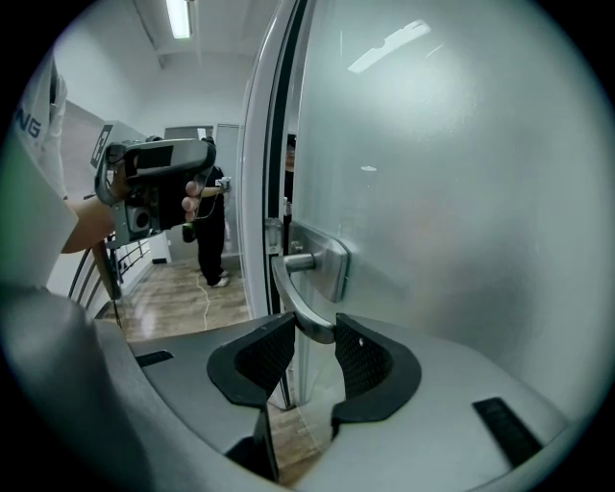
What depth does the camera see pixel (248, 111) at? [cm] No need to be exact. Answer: 19
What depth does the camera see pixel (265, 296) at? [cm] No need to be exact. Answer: 28
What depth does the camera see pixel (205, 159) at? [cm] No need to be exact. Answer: 11
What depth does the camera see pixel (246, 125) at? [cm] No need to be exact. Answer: 20
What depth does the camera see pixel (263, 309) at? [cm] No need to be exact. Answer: 29
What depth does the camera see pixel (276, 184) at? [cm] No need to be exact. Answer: 25
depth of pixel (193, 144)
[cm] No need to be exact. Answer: 9
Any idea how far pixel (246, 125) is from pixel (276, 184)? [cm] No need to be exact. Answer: 12
